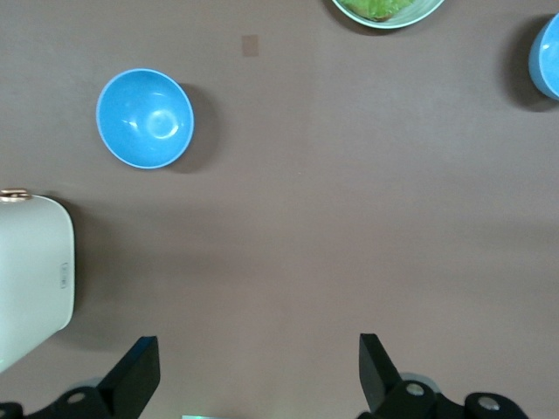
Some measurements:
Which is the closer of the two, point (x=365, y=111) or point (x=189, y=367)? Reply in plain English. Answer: Point (x=365, y=111), it seems.
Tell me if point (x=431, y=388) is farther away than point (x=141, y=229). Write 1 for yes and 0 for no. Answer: 0
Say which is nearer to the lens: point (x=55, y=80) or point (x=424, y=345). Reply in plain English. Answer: Should be point (x=55, y=80).
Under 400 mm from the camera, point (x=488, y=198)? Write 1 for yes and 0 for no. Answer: 0
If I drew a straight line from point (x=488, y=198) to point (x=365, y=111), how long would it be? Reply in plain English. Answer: 243 mm or so.
